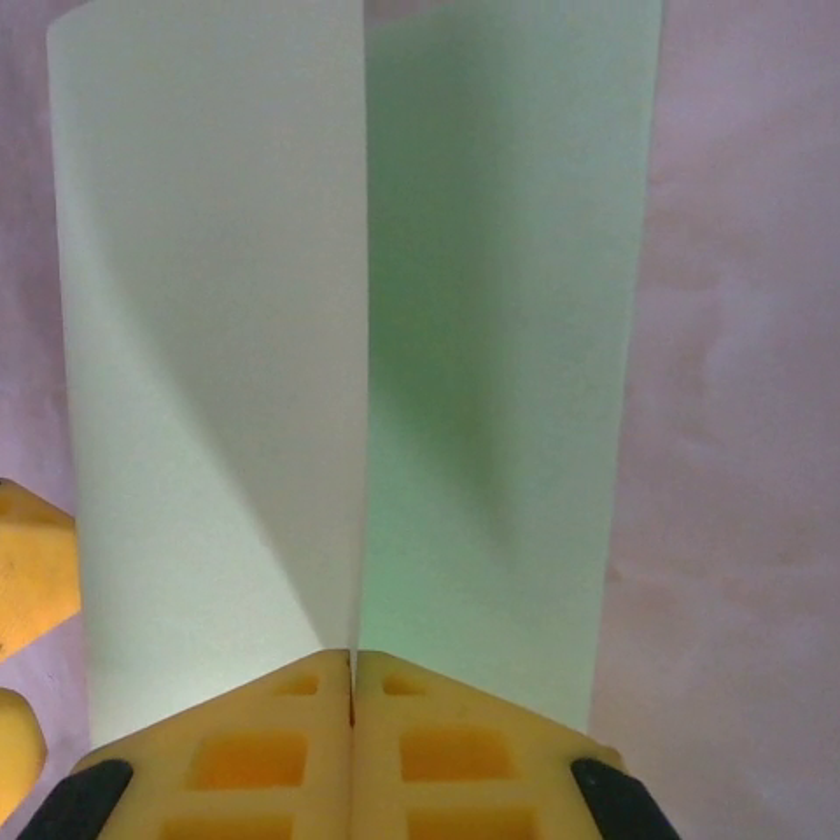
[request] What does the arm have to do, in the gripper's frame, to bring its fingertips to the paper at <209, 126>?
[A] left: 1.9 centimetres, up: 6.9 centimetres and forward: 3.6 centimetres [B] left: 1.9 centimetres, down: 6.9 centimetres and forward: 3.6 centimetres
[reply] [A]
